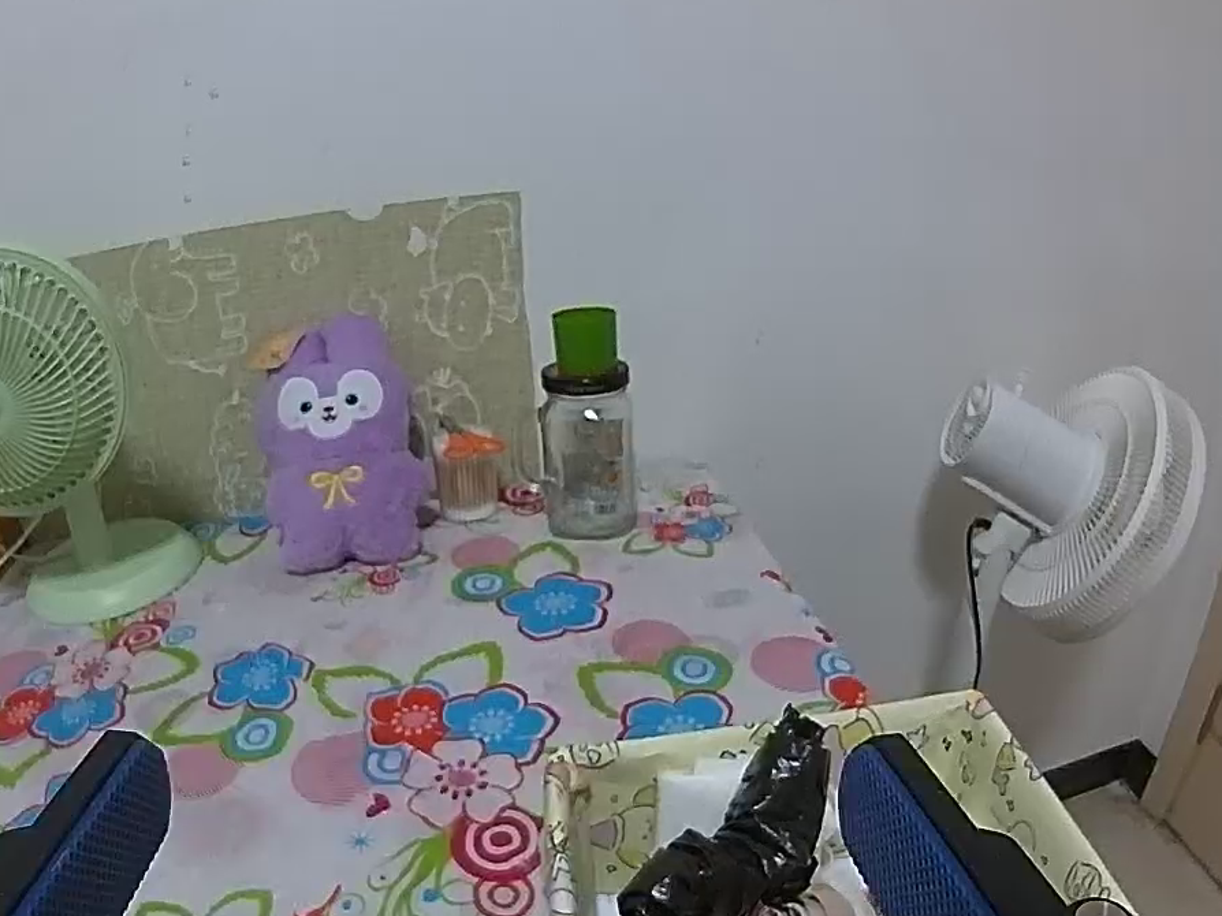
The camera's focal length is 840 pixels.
After the wrist spins the camera half a turn around its viewing axis, where would the white fan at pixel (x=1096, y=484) be relative to the purple plush toy: left or right?
A. left
B. right
A
In a horizontally mirrored copy of this shot, the white fan sits on which side of the purple plush toy, left or right?
A. right
B. left
B
